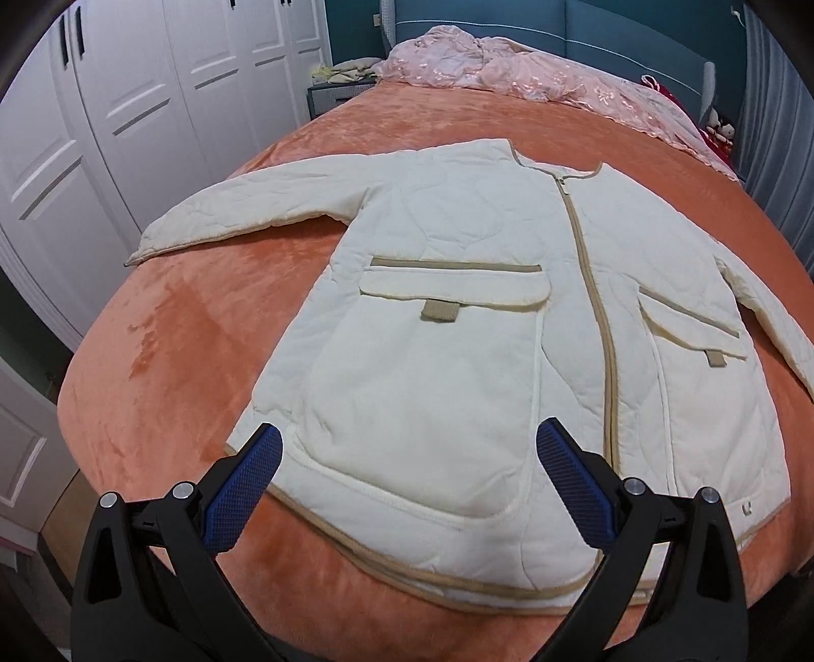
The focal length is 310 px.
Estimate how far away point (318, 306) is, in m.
0.259
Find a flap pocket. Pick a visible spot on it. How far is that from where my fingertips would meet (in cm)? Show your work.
Where the fingertips would meet: pixel (405, 412), depth ≈ 13.1 cm
Flap pocket: pixel (496, 285), depth ≈ 25.9 cm
Ahead = object depth − fingertip depth = 25.9 − 13.1 = 12.8 cm
Right of the fingertips ≈ 7.8 cm
Down from the fingertips ≈ -7.3 cm
Total distance = √(ahead² + right² + down²) = √(12.8² + 7.8² + (-7.3)²) = 16.7 cm
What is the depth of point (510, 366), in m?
0.212
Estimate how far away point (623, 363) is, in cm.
20.8
